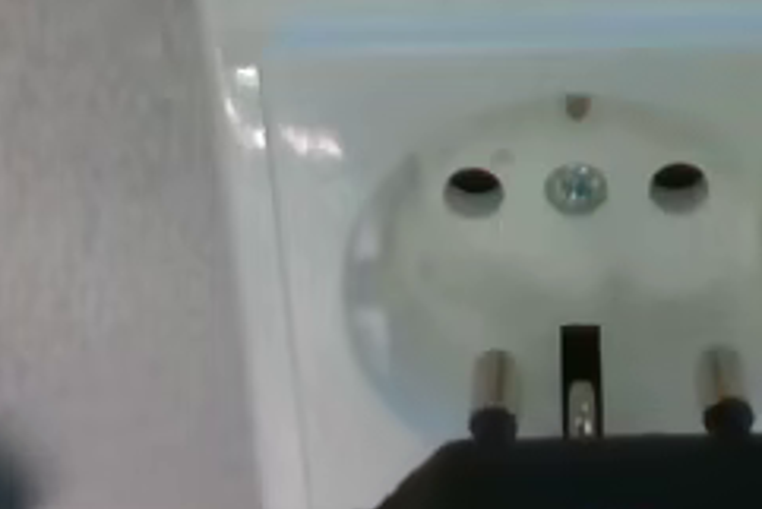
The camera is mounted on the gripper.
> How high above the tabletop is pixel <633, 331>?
36 mm.
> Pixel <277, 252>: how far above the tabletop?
50 mm.
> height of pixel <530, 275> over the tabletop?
34 mm.
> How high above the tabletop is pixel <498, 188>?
31 mm.
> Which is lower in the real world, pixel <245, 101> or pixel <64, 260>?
Pixel <64, 260>.
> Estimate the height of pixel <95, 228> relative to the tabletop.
0 mm.
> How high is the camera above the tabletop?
182 mm.
